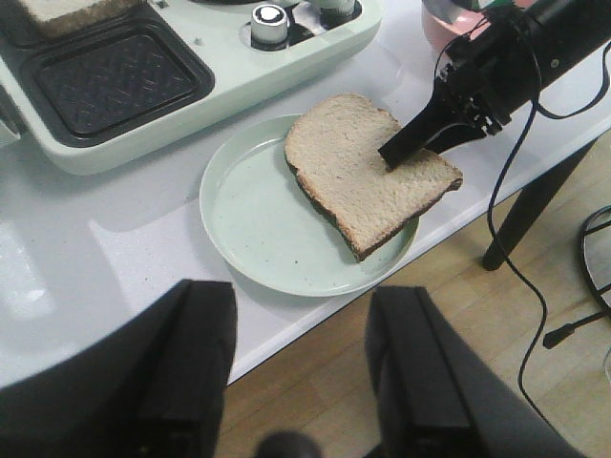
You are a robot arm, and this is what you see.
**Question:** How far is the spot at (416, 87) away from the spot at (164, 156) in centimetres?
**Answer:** 27.7 centimetres

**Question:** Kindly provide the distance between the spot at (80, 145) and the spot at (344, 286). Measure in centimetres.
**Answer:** 22.8 centimetres

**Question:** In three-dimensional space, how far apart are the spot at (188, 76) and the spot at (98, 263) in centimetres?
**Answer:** 17.4 centimetres

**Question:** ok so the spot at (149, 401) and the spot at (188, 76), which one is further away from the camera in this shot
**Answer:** The spot at (188, 76)

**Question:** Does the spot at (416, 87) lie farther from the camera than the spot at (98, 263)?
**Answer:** Yes

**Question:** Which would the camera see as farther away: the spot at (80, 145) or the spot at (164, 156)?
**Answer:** The spot at (164, 156)

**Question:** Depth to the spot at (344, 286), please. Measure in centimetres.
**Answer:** 36.4 centimetres

